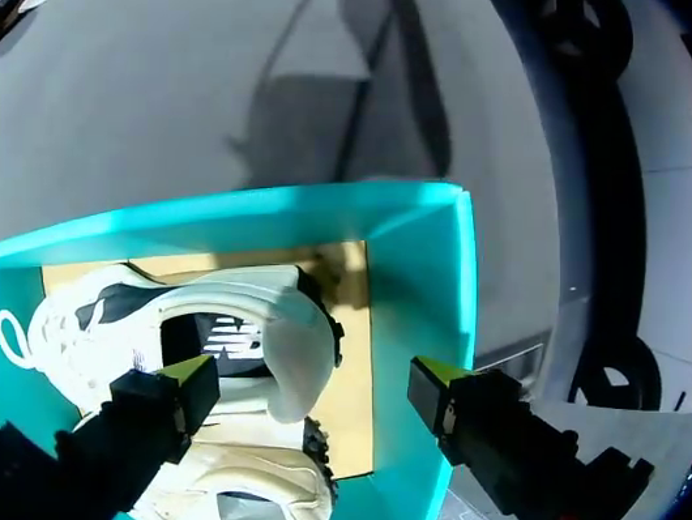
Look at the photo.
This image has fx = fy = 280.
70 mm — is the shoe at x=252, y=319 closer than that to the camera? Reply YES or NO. NO.
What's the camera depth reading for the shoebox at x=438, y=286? 120 mm.
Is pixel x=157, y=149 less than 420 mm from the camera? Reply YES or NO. YES.
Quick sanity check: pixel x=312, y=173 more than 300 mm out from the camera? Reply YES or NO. NO.
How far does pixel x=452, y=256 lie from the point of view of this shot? 106 mm.
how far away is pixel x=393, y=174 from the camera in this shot 240 mm.
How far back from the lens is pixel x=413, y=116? 241 mm.
